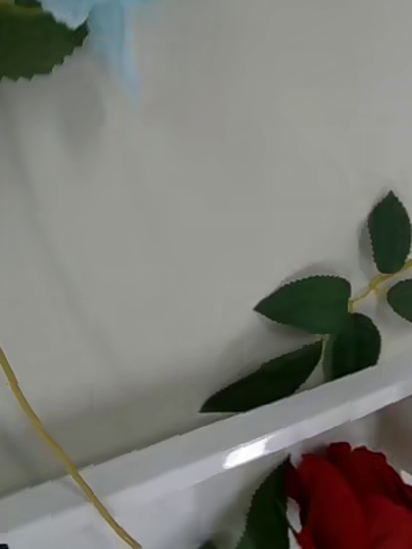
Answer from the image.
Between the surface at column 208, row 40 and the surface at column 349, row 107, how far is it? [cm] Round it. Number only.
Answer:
8
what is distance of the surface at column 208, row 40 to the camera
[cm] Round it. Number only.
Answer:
24
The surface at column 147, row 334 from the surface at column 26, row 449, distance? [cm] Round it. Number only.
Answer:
8
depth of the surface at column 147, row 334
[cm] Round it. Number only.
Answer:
26
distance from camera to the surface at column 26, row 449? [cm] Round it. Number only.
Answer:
25
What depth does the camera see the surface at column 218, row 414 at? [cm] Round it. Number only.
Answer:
29
